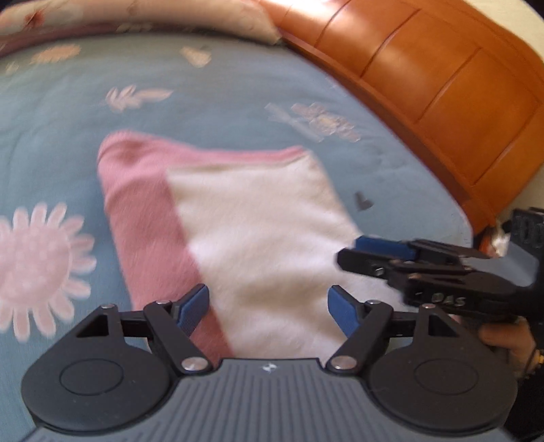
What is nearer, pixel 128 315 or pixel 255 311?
pixel 128 315

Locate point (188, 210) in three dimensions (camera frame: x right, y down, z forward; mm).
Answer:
(-62, -15, 189)

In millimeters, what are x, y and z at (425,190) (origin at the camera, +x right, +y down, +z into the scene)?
(378, -97, 526)

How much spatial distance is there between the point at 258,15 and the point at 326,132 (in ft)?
2.327

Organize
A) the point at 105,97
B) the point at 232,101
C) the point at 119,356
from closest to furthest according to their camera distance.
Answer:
the point at 119,356
the point at 105,97
the point at 232,101

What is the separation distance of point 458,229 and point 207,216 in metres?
0.592

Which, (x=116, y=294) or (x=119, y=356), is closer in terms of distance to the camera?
(x=119, y=356)

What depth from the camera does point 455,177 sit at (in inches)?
22.55

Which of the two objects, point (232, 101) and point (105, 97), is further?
point (232, 101)

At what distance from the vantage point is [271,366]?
0.058m

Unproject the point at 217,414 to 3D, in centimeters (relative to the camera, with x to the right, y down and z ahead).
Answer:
(-1.1, 3.8, 4.1)

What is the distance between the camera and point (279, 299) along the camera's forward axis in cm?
18.3

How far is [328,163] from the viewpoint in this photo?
40.5 centimetres

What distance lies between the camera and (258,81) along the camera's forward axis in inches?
20.65

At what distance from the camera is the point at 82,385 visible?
41 millimetres

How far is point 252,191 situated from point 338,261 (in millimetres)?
101

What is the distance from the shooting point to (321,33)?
0.773 meters

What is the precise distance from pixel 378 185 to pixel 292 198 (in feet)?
0.839

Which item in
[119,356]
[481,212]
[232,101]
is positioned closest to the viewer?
[119,356]

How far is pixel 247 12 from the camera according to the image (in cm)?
68.7

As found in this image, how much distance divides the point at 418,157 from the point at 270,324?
725mm

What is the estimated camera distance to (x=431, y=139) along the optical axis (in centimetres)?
61.5

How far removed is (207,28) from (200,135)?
69.1 centimetres
